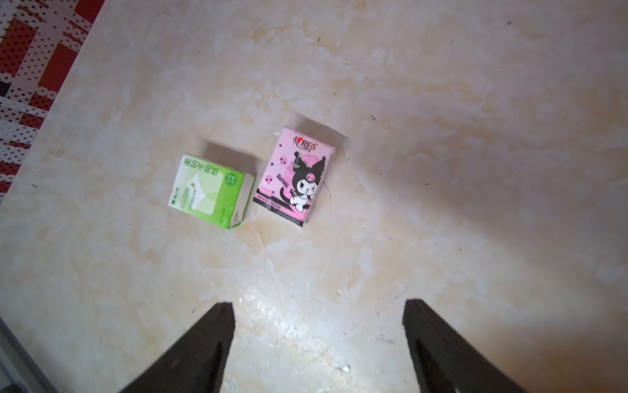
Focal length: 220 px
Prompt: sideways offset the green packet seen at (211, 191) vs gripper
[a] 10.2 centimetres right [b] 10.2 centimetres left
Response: [b]

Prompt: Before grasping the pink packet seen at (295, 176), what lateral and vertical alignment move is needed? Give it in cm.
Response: 1.8 centimetres left / 1.4 centimetres up

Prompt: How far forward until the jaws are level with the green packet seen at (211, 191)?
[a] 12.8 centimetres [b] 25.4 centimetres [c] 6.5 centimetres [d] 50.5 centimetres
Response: [a]

